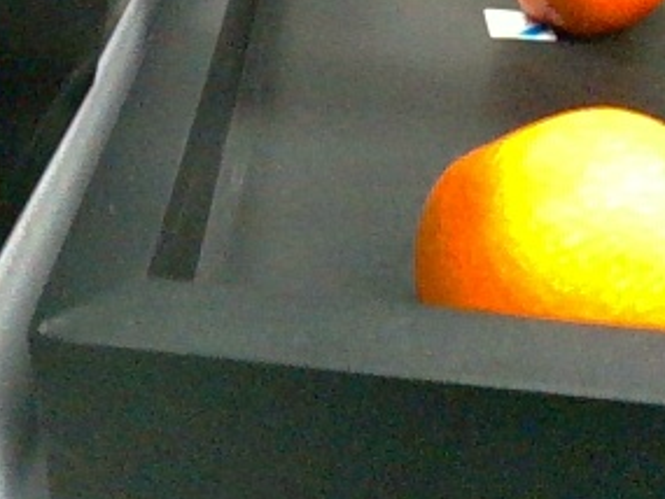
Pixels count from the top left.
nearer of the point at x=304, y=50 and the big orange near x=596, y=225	The big orange near x=596, y=225
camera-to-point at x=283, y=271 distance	310 mm
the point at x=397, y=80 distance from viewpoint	441 mm
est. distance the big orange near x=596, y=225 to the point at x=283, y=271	115 mm
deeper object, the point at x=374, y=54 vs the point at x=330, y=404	The point at x=374, y=54
